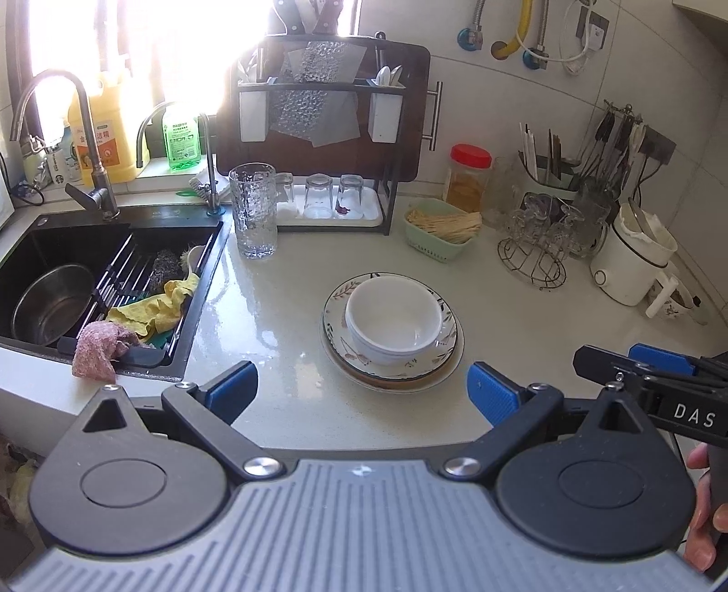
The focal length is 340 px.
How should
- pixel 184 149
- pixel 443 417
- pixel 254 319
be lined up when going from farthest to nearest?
pixel 184 149 > pixel 254 319 > pixel 443 417

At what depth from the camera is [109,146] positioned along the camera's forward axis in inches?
23.48

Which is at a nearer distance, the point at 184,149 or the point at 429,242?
the point at 429,242

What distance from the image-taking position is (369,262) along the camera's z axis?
61.2 cm

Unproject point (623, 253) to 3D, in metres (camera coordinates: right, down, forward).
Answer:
(0.548, -0.069, 0.564)

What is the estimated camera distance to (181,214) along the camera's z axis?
2.215 feet

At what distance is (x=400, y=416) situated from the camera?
404mm

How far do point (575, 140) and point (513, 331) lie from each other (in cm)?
56.6

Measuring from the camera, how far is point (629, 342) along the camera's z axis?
0.534 metres

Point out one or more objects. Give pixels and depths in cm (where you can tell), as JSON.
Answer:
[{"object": "green basket", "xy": [441, 232], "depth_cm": 61.4}, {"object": "dish rack", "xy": [318, 137], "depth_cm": 54.6}, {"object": "white bowl", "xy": [393, 318], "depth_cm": 47.5}, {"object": "steel pot", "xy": [50, 306]}, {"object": "tall glass", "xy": [253, 211]}, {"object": "black sink", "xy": [50, 237]}]

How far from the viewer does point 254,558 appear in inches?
1.42

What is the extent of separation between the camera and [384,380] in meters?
0.397

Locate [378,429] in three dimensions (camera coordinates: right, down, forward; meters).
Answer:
(0.018, 0.172, 0.390)

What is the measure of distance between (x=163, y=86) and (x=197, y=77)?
0.105 metres

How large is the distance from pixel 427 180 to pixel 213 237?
50.2 cm

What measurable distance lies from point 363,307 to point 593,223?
0.590m

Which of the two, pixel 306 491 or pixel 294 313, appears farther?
pixel 294 313

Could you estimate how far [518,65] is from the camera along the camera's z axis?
1.893 feet
